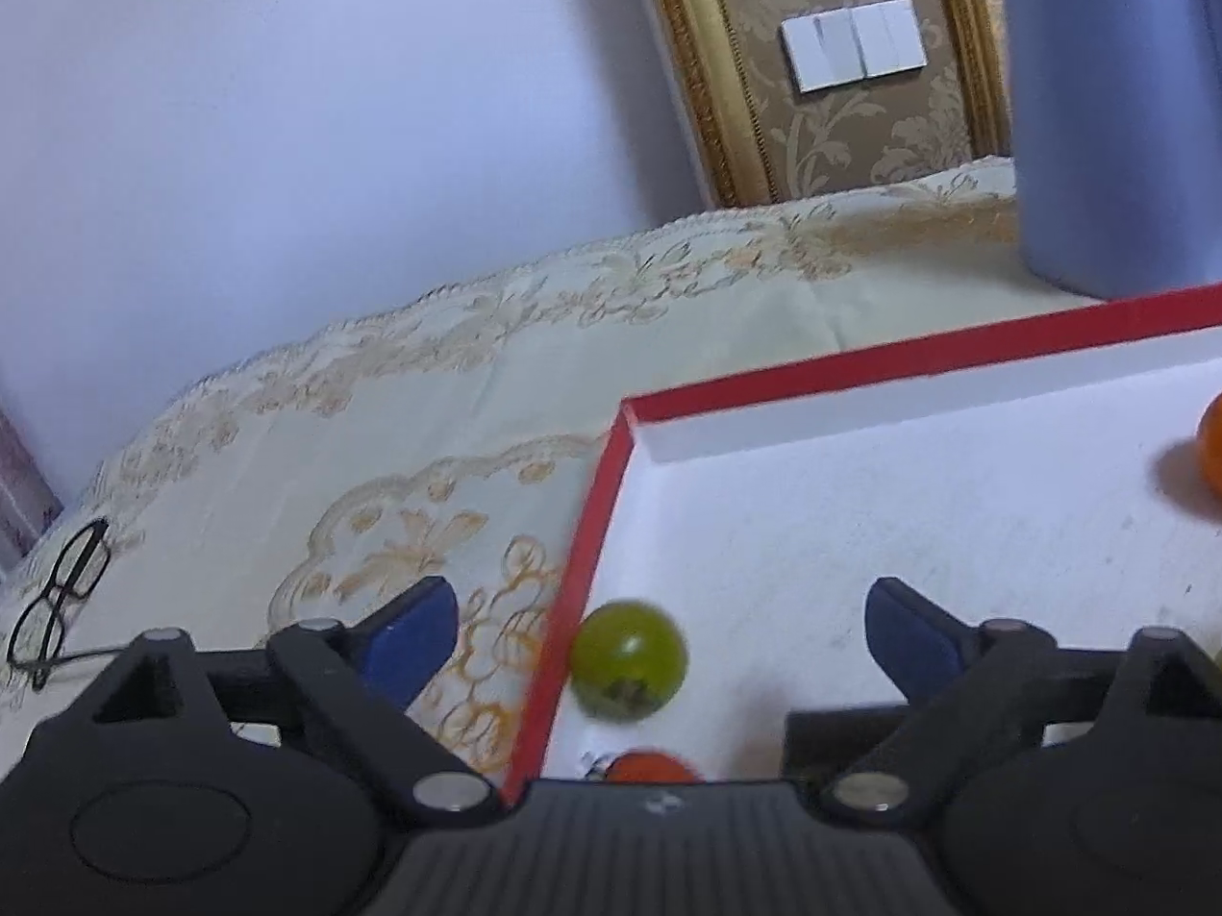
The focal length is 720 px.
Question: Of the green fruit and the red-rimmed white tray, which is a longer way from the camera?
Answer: the red-rimmed white tray

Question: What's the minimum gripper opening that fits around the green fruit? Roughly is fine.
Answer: 34 mm

